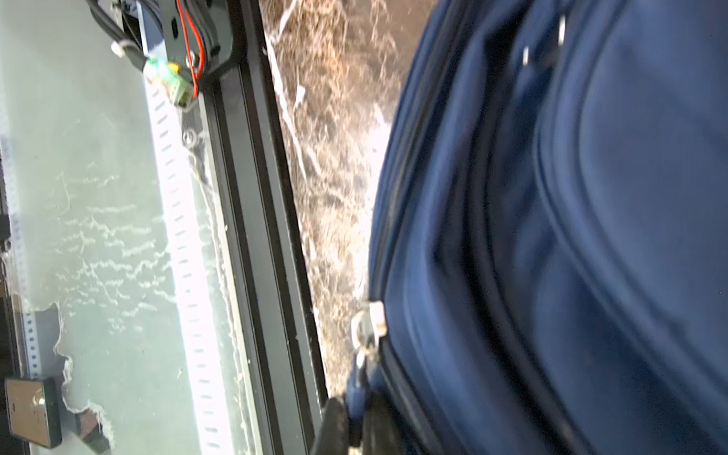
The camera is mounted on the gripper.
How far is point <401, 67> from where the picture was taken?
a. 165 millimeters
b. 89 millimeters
a. 165 millimeters
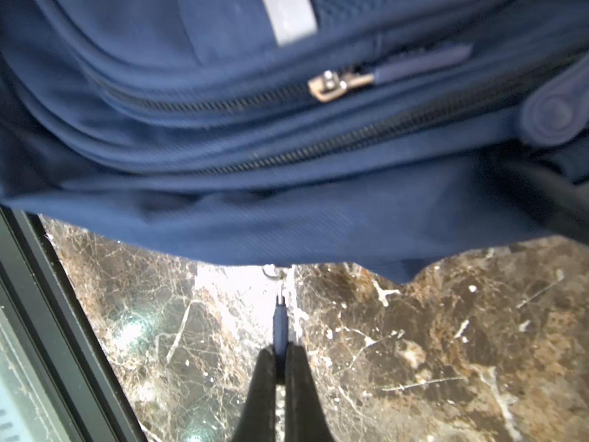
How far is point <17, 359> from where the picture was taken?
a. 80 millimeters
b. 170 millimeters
b. 170 millimeters
